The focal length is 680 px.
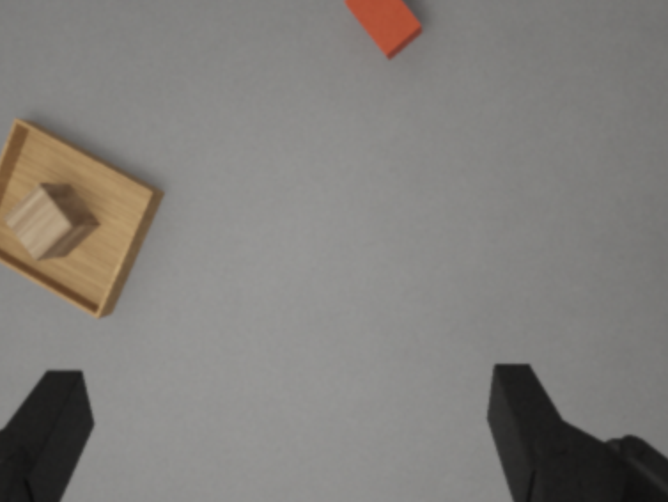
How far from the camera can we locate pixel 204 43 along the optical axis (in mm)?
455

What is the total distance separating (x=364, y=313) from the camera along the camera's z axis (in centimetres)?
44.7

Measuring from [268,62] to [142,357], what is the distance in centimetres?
22.2

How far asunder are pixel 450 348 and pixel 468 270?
0.170 ft

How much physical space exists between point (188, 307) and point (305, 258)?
0.301 ft

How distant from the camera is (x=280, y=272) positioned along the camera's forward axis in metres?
0.457

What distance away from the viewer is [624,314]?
1.357 ft

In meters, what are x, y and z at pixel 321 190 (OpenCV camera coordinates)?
(-0.008, -0.039, 0.447)

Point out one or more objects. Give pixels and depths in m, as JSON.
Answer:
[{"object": "tray", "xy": [101, 192], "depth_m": 0.476}, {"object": "block", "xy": [383, 15], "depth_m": 0.413}]

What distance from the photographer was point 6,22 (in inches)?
19.07

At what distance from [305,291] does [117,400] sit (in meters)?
0.164

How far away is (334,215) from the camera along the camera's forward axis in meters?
0.446

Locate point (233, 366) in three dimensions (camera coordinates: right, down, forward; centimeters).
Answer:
(-7.0, 8.0, 46.9)

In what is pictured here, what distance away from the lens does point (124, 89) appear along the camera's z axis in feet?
1.541

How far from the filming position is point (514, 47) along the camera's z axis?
1.362ft
